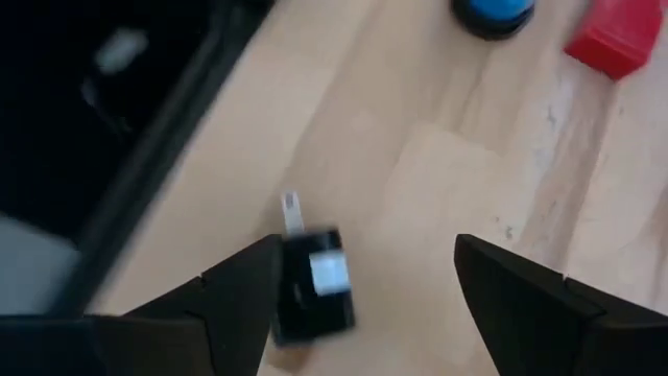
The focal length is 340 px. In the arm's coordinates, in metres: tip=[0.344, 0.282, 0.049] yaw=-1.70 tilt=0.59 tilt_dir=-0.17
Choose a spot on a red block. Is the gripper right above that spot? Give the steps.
Red block: pixel (613, 42)
Spot straight below the gripper: (355, 255)
Gap right in the picture ≈ 0.129 m
Gap up in the picture ≈ 0.104 m
Picture right, in the arm's axes = (cos(yaw), sin(yaw)) = (cos(-1.70), sin(-1.70)) = (-0.129, -0.992)
Picture up, in the arm's axes = (-sin(yaw), cos(yaw)) = (0.992, -0.129)
Move = gap right × picture right + gap up × picture up = 0.129 × (-0.129, -0.992) + 0.104 × (0.992, -0.129) = (0.087, -0.141) m
New position = tip + move = (0.344, 0.282) + (0.087, -0.141) = (0.431, 0.141) m
Distance to move = √(0.087² + (-0.141)²) = 0.166 m
Lined up (within 0.02 m)? 0.166 ≥ 0.02, so no
